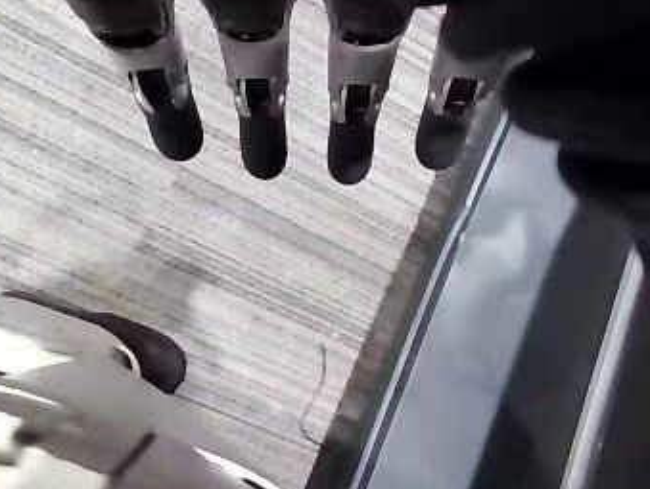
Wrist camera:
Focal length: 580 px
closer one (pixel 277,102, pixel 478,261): pixel 277,102
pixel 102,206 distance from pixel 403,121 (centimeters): 34
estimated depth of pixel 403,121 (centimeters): 68
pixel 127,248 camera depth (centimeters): 58
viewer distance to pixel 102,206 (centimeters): 57
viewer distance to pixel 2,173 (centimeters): 55
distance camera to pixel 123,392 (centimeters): 26
